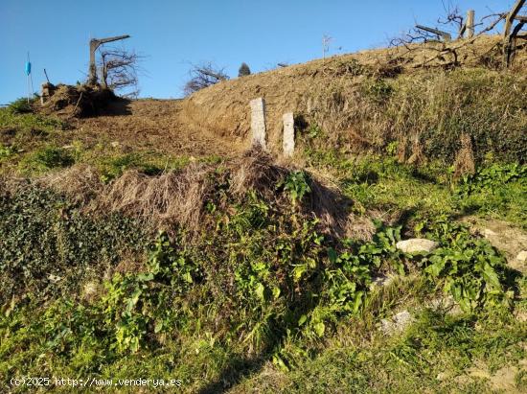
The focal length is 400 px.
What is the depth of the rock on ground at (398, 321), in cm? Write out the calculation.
Edges: (380, 329), (412, 315)
Actual size ≈ 38.4 cm
Size in pixels = √((412 − 380)² + (329 − 315)²) = 35 px
Depth = focal length × actual size ÷ size in pixels = 400 × 38.4 ÷ 35 = 438.9 cm
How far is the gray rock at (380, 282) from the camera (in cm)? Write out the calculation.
Edges: (370, 285), (394, 278)
Actual size ≈ 30.3 cm
Size in pixels = √((394 − 370)² + (285 − 278)²) = 25 px
Depth = focal length × actual size ÷ size in pixels = 400 × 30.3 ÷ 25 = 484.8 cm
